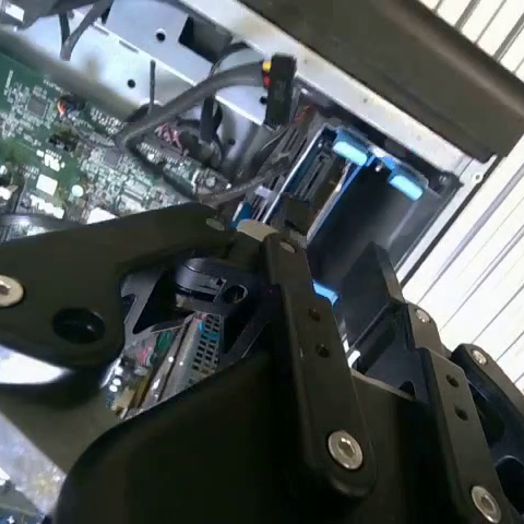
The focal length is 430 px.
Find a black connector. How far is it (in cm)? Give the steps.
Pixel: (283, 70)
Endpoints: (274, 128), (282, 54)
Apparent size = sqrt((282 - 274)^2 + (128 - 54)^2) = 74 px
Physical size: about 2.4 cm
Depth = focal length * physical size / apparent size = 430 * 2.4 / 74 = 13.9 cm
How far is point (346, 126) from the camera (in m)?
0.20
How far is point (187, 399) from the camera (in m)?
0.07
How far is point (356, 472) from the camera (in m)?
0.06
